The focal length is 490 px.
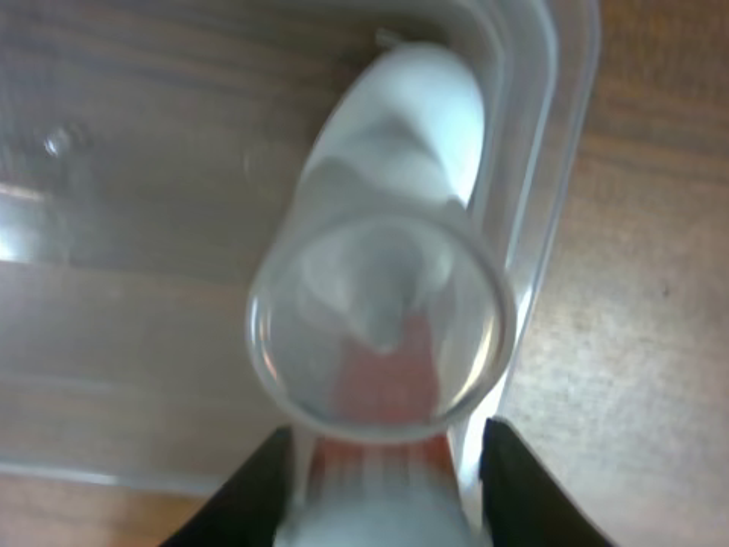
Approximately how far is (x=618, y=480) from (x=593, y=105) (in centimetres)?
19.1

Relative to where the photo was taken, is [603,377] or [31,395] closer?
[603,377]

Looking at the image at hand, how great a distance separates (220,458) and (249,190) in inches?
5.85

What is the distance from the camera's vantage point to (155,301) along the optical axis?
0.731 feet

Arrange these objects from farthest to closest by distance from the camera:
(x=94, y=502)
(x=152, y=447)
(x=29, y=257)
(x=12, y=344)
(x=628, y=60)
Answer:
(x=94, y=502)
(x=152, y=447)
(x=12, y=344)
(x=29, y=257)
(x=628, y=60)

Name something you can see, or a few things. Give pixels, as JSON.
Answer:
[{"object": "clear round cap", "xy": [381, 328]}]

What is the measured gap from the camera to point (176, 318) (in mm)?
226

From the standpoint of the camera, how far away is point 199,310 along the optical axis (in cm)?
22.3

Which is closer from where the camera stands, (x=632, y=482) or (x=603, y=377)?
(x=603, y=377)

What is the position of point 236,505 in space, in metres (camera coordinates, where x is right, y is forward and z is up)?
(-0.017, 0.065, -0.031)

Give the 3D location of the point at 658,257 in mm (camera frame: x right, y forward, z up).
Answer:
(121, 201, 7)

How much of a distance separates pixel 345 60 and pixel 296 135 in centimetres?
3.3

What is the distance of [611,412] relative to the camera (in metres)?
0.235

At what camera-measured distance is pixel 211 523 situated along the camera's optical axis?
6.0 centimetres

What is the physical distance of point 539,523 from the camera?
0.202 ft

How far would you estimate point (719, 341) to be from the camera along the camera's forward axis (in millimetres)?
215

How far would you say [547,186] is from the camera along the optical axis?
0.191m

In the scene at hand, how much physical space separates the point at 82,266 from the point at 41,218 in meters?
0.026
